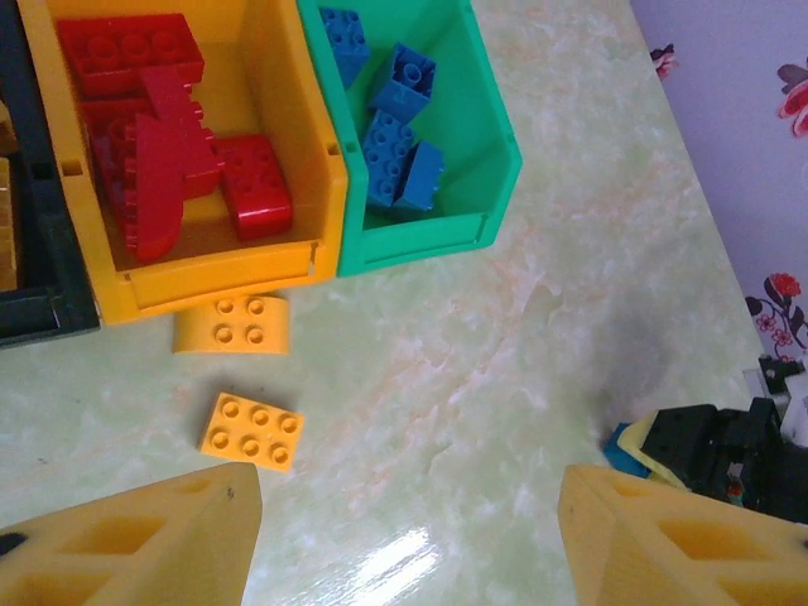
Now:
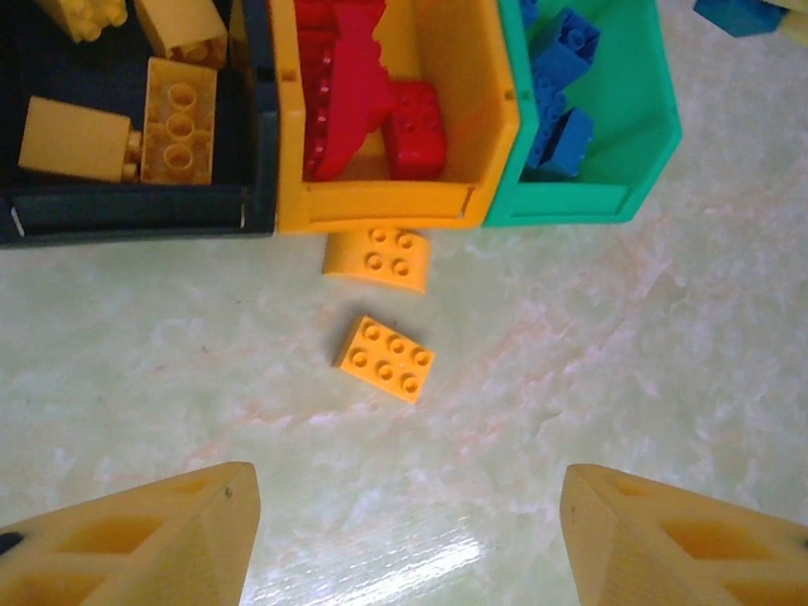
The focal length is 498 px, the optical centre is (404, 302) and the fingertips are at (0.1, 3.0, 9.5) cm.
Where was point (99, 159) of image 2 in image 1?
out of view
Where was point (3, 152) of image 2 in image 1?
out of view
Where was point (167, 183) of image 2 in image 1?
out of view
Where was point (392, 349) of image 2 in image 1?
[255, 422]
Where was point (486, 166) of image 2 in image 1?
[324, 221]
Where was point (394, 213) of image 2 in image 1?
[235, 283]
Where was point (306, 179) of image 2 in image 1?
[122, 269]
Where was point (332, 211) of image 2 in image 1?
[162, 294]
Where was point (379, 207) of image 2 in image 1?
[216, 280]
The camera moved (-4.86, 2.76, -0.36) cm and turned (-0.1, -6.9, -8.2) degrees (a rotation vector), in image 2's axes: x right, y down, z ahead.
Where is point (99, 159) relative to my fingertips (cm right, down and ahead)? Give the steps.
Match in image 1: out of view, so can't triangulate
Estimated depth: about 22.0 cm
Right of the camera: about -13.7 cm
Down from the camera: about -6.4 cm
Offset = (right, down, depth) - fingertips = (-13.7, -6.4, 22.0) - (0.1, 3.0, 9.5) = (-13.8, -9.4, 12.5) cm
Between the fingers? no
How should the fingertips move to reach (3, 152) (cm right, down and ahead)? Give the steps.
Match in image 1: out of view, so can't triangulate
Estimated depth: about 20.8 cm
Right of the camera: about -17.0 cm
Down from the camera: about -6.4 cm
Offset = (right, down, depth) - fingertips = (-17.0, -6.4, 20.8) - (0.1, 3.0, 9.5) = (-17.1, -9.4, 11.3) cm
Between the fingers? no
